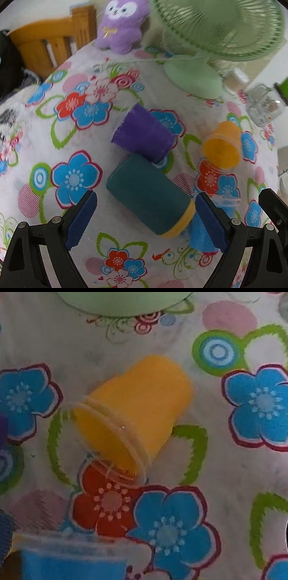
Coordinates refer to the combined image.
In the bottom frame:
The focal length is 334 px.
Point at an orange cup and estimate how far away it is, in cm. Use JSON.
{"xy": [135, 409], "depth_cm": 21.3}
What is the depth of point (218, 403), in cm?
29.0
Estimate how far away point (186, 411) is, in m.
0.287
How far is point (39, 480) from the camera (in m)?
0.256
